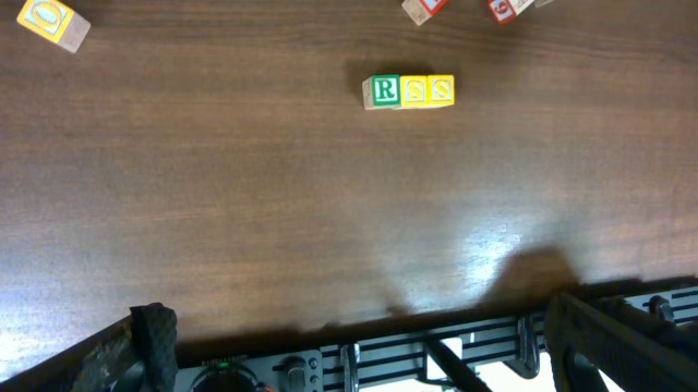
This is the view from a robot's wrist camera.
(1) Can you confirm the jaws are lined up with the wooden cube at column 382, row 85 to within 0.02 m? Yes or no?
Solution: no
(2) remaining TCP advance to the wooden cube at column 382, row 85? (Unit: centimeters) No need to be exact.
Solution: approx. 30 cm
